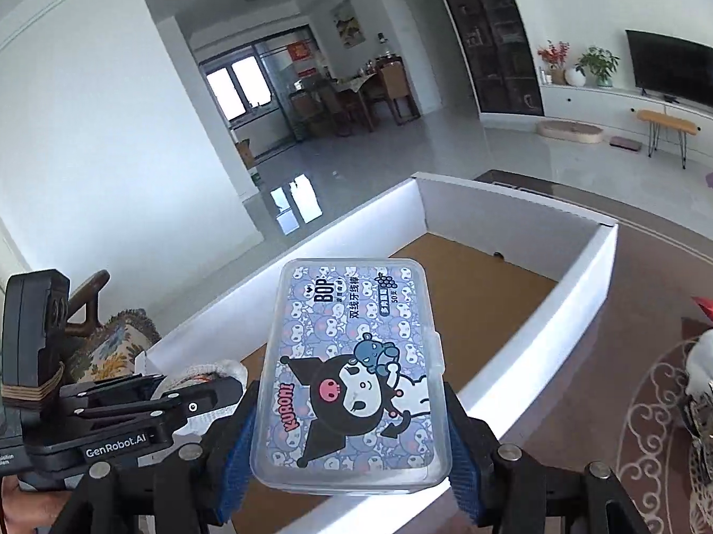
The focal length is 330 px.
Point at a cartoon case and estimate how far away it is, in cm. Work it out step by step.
Location: (352, 395)
Edges: (262, 377), (442, 376)
Apparent size = sqrt((442 - 262)^2 + (377 - 376)^2) = 180 px
Physical size ≈ 5.9 cm
Distance from the camera = focal length * physical size / apparent size = 330 * 5.9 / 180 = 10.8 cm
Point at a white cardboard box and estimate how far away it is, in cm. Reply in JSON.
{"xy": [564, 243], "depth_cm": 29.1}
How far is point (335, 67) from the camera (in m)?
4.345
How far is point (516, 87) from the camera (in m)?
2.261
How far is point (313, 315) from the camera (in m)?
0.117
